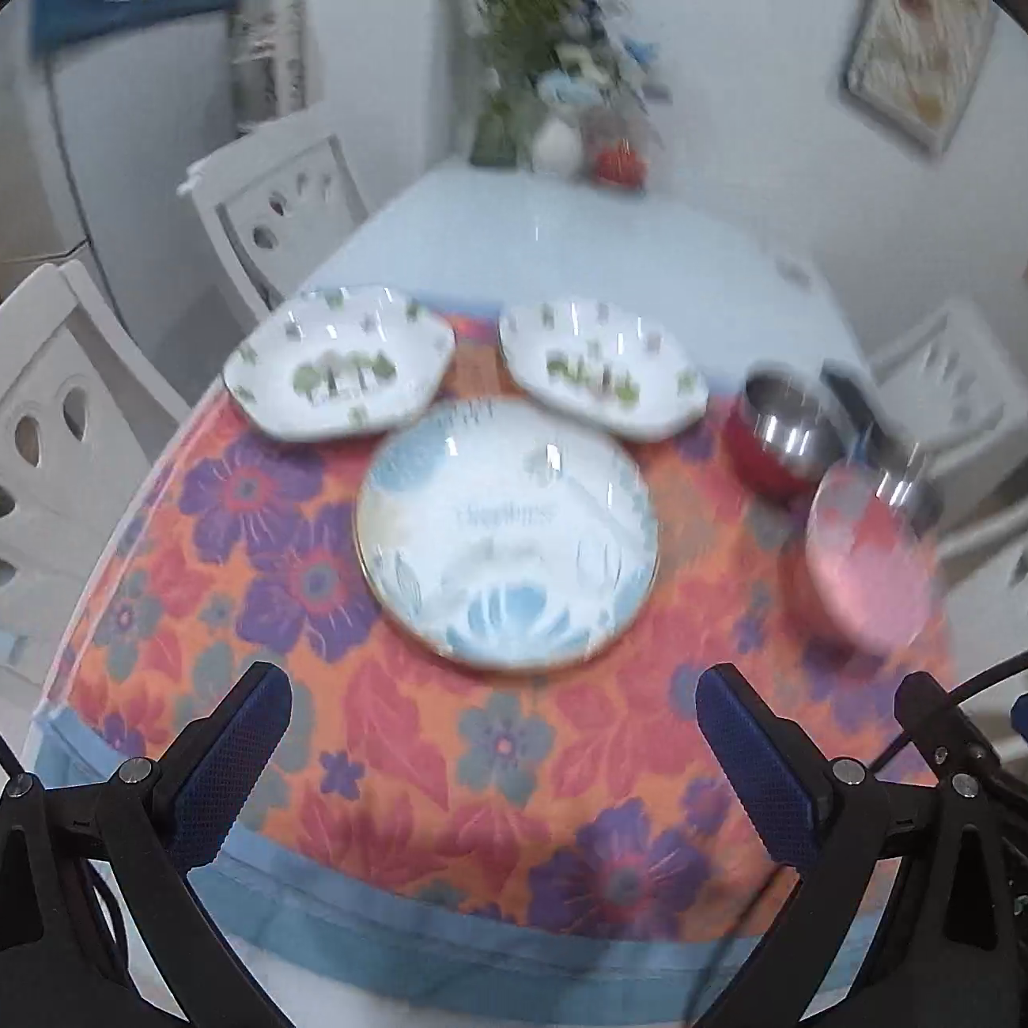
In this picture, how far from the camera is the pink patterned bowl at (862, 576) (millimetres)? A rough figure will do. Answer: 335
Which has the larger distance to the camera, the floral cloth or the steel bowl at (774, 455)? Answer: steel bowl
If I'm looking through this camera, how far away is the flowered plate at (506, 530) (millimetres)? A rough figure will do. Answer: 332
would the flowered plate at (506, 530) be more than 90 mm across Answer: Yes
